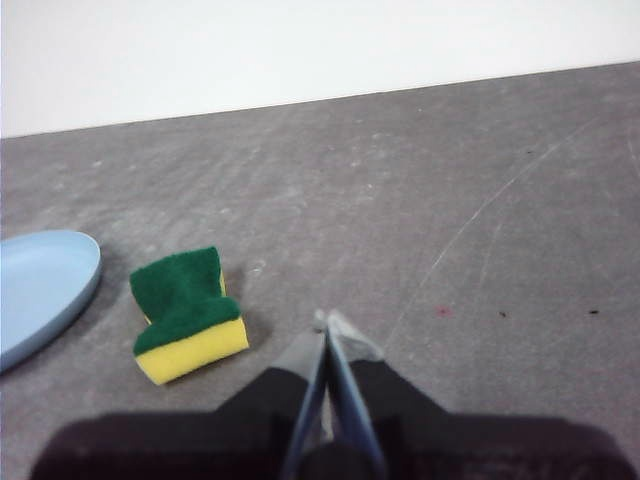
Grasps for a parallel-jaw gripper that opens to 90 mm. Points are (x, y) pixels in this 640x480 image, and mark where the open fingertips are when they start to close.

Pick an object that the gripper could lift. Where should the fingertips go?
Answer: [[134, 337], [256, 313]]

